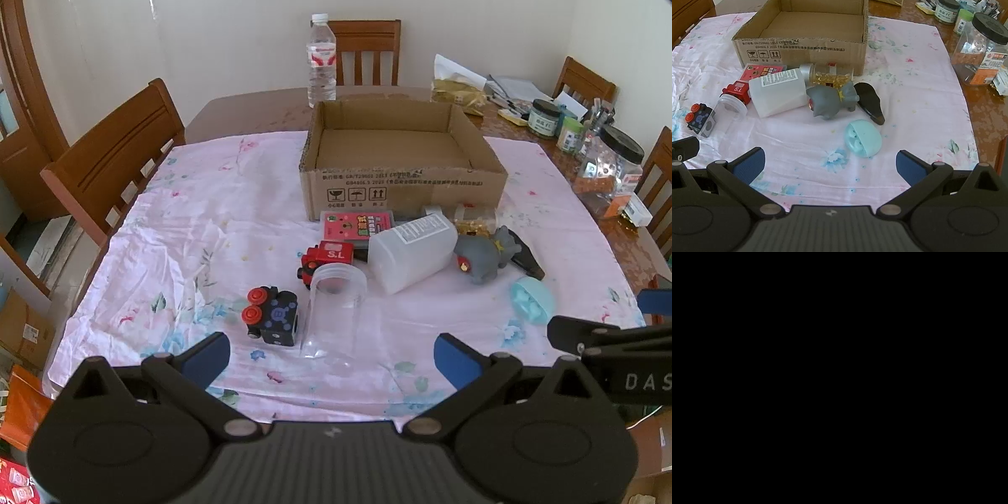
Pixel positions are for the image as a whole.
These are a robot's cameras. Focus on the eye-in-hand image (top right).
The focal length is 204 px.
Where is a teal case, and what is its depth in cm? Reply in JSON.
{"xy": [863, 139], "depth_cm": 27.8}
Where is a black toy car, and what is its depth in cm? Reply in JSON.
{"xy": [700, 119], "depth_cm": 29.0}
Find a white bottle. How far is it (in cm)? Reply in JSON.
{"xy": [778, 93], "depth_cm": 29.2}
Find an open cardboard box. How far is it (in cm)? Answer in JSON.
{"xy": [800, 52], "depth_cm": 35.1}
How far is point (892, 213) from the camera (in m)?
0.054
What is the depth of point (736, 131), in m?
0.308
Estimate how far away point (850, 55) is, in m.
0.341
